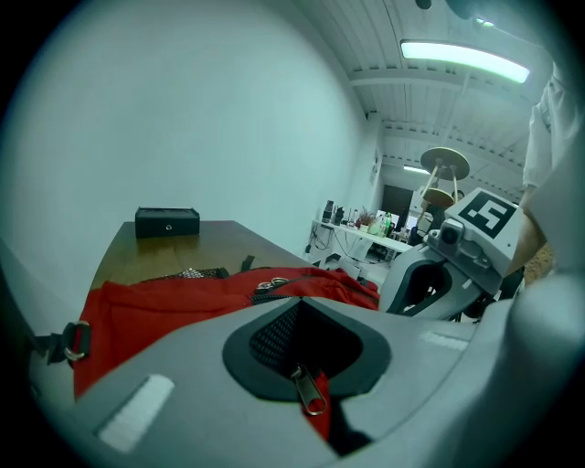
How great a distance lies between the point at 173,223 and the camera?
0.433 meters

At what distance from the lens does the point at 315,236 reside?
5.473 ft

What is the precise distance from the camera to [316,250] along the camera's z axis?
174.6cm

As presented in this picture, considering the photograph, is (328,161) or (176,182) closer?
(176,182)

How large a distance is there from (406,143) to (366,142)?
150.5 centimetres

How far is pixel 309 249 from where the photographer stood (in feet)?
5.581

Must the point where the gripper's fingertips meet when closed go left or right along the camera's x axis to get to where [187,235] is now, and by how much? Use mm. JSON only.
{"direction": "left", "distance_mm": 447}

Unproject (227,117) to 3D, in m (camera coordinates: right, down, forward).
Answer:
(-0.368, -0.638, 0.579)

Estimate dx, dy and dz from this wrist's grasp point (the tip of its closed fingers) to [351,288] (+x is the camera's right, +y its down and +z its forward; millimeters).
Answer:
(144, 93, 229)

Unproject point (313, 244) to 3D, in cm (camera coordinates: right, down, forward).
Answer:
(24.4, 13.5, 169.8)

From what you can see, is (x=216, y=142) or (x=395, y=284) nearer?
(x=395, y=284)

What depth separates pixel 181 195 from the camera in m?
0.575

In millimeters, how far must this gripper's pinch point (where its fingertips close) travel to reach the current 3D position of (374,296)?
309

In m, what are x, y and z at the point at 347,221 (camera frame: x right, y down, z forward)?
(0.604, -0.136, 1.499)

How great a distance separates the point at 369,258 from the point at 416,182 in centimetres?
326.2

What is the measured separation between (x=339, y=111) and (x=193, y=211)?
1809mm

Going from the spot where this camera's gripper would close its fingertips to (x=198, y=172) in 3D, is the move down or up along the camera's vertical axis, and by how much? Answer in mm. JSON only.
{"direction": "up", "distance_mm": 374}

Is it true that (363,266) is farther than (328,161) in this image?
Yes

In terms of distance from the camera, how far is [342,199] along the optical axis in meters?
2.043

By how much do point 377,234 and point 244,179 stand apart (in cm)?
143.4

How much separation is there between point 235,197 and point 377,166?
108.17 inches

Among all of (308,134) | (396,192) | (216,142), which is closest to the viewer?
(216,142)

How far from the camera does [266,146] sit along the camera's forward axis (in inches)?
32.72

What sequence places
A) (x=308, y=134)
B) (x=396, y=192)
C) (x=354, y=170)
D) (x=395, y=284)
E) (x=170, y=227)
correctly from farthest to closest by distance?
(x=396, y=192) → (x=354, y=170) → (x=308, y=134) → (x=170, y=227) → (x=395, y=284)

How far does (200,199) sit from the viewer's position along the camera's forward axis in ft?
2.159

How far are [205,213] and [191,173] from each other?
0.763ft

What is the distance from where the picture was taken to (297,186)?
1.200 m
